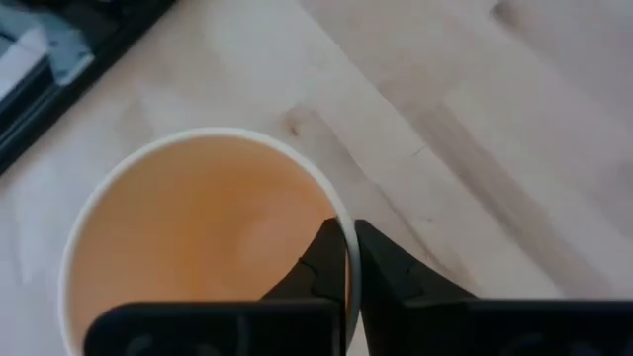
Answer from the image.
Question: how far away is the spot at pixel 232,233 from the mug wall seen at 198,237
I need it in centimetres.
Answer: It comes to 1.6 centimetres.

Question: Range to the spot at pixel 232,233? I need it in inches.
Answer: Approximately 6.1 inches.

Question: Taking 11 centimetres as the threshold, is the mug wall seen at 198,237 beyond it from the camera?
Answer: Yes.

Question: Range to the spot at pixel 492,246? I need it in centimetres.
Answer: Depth: 19.8 centimetres.

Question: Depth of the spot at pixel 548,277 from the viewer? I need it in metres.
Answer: The spot at pixel 548,277 sits about 0.184 metres away.

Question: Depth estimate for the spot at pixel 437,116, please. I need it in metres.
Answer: The depth is 0.227 metres.

